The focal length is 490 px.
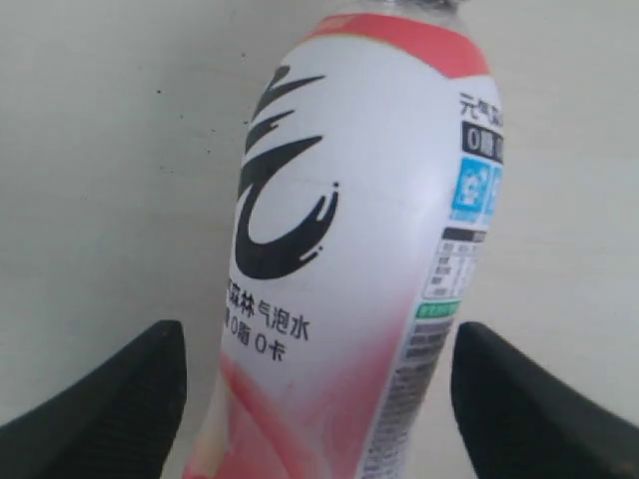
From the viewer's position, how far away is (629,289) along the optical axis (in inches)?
6.51

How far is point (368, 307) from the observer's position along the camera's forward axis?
0.099 meters

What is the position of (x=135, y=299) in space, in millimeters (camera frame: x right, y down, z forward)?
(-69, 30, 187)

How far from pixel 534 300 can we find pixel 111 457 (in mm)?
140

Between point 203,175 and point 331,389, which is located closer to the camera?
point 331,389

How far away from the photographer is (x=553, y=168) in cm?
16.6

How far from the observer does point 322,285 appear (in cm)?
10.0

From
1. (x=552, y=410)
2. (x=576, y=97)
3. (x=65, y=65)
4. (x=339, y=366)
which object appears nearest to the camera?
(x=552, y=410)

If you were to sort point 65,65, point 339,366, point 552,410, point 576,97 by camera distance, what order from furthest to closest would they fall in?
1. point 65,65
2. point 576,97
3. point 339,366
4. point 552,410

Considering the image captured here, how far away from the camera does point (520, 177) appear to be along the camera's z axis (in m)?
0.167

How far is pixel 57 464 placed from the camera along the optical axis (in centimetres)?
6.3

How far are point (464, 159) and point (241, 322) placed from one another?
0.061 metres

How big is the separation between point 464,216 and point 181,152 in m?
0.116

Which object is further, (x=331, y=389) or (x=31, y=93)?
(x=31, y=93)

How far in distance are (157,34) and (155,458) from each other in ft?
0.467

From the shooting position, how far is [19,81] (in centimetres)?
18.7

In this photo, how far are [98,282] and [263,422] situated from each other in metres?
0.108

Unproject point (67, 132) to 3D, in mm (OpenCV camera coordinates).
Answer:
(-94, -33, 186)

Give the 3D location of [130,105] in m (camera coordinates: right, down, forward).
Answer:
(-0.069, -0.042, 0.182)

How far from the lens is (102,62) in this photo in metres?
0.182

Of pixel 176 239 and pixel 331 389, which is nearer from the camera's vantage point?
pixel 331 389

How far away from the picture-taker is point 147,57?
18.0 cm

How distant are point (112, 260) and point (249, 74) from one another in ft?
0.284
